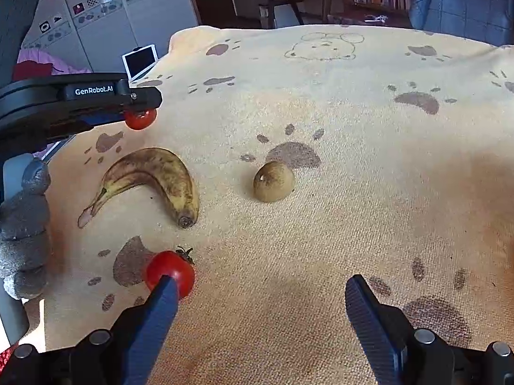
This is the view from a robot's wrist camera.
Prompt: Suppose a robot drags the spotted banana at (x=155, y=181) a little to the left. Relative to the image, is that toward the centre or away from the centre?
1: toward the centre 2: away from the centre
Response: 2

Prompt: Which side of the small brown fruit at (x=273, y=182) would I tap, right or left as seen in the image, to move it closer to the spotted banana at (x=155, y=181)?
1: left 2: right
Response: 2

